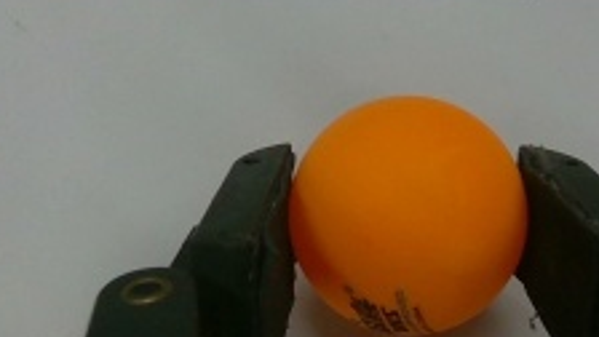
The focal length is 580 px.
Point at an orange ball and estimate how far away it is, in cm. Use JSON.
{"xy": [407, 212], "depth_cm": 7.2}
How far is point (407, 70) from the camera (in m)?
0.145
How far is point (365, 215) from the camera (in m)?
0.073
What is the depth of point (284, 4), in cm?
15.3
